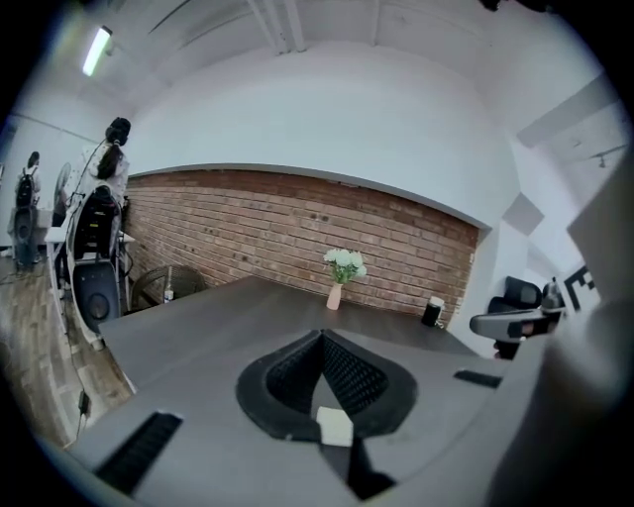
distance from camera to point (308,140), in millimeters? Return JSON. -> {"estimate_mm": 715}
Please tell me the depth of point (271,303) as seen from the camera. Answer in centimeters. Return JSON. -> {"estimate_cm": 60.0}
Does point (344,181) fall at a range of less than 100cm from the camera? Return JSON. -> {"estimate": true}
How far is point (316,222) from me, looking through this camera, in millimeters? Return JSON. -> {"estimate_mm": 859}
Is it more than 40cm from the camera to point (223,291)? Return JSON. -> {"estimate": true}
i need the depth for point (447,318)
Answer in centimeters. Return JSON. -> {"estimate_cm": 77.4}
